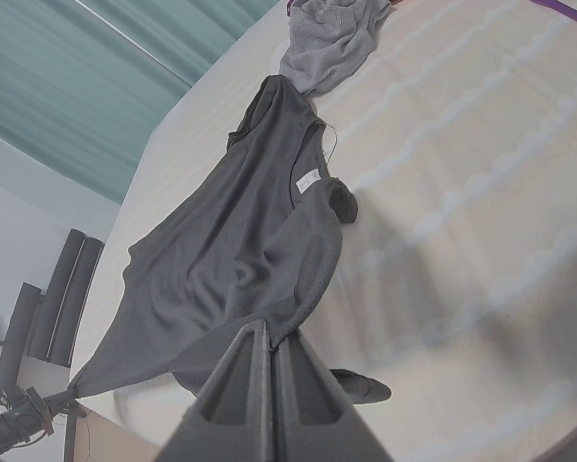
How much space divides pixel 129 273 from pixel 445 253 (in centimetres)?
65.7

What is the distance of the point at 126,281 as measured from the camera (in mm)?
573

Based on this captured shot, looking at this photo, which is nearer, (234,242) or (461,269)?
(461,269)

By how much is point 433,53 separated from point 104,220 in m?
2.770

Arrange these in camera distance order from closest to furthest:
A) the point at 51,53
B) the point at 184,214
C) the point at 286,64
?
the point at 286,64 < the point at 184,214 < the point at 51,53

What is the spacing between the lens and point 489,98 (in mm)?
186

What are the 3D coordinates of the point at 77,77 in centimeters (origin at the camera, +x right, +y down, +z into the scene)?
(-147.6, -103.0, 122.1)

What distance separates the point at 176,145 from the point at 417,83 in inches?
31.13

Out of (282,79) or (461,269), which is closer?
(461,269)

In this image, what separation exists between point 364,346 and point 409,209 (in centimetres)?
11.9

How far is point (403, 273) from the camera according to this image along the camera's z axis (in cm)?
19.8

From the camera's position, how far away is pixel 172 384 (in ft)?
1.058

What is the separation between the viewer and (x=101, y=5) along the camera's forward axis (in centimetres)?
88.9

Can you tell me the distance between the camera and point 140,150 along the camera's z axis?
1.854 meters

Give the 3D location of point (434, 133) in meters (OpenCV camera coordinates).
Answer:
(0.142, -0.089, 0.217)

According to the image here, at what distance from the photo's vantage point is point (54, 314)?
155.1 centimetres

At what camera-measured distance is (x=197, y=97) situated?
945 millimetres

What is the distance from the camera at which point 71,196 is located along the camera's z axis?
1.940 metres

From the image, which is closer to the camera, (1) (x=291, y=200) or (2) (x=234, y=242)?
(1) (x=291, y=200)

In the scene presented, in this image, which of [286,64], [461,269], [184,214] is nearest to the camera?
[461,269]

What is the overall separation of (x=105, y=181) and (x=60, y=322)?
1.349 metres

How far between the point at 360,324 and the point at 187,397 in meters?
0.253

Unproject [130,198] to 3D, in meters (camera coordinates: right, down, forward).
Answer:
(-0.694, -0.128, 0.988)
